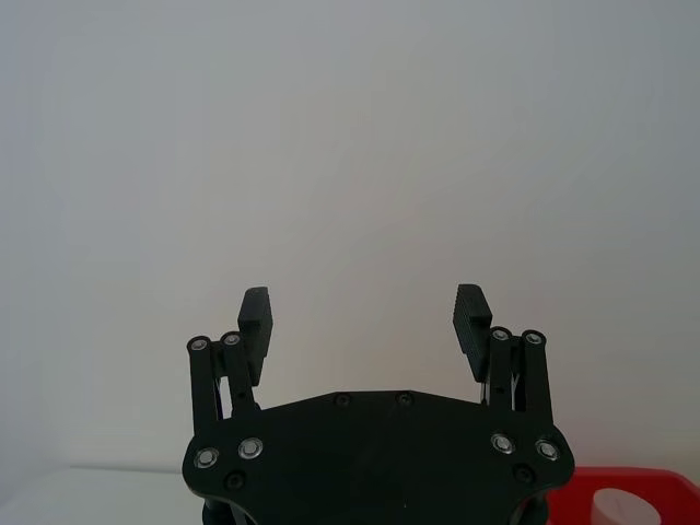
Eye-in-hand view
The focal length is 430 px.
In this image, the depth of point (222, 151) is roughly 17 in.
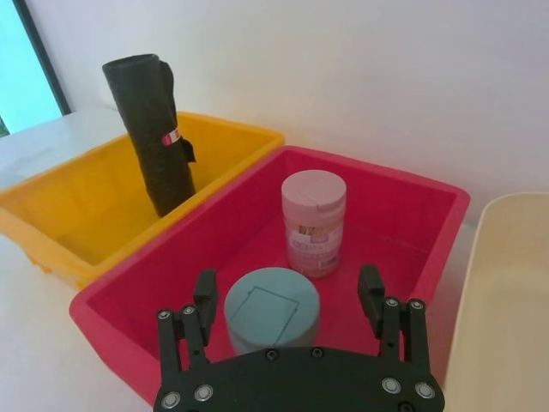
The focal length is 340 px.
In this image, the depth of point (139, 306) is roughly 9 in.
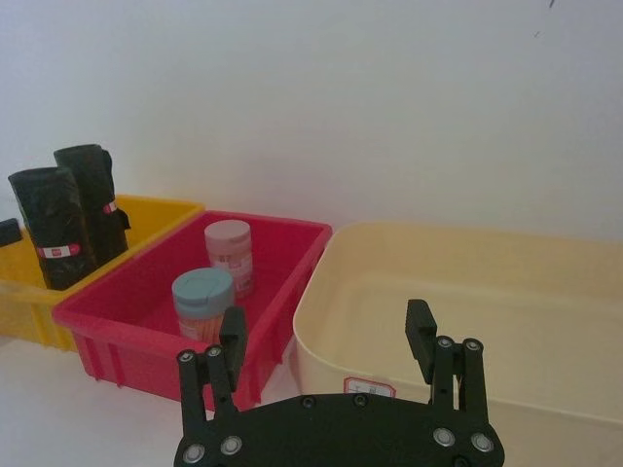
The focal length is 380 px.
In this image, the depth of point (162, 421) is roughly 12 in.
